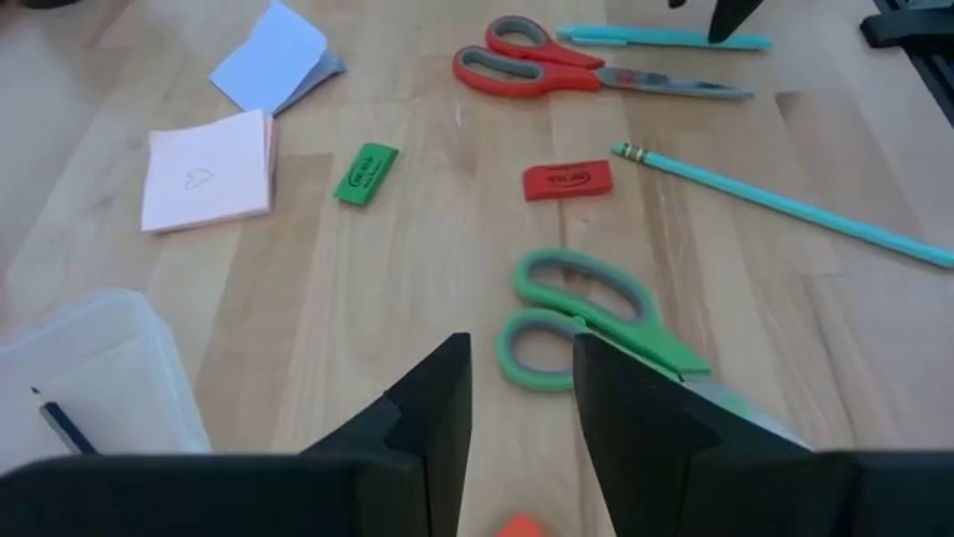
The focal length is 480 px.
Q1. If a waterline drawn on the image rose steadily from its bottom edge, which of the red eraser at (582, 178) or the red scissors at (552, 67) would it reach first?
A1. The red eraser

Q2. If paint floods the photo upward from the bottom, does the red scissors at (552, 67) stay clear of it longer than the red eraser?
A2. Yes

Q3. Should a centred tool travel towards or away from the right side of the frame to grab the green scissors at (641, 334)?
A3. Towards

